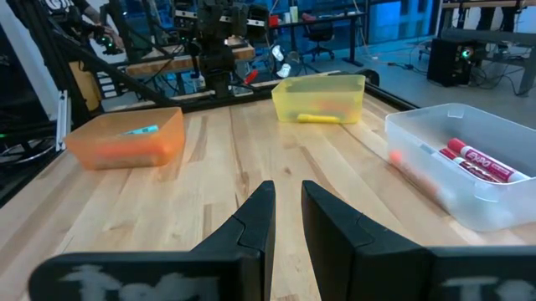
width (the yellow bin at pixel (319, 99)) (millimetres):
177
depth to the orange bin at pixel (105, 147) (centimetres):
46.9
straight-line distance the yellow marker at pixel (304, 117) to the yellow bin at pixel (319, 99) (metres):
0.050
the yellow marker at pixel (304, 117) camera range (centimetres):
56.6
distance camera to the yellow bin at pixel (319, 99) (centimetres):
53.9
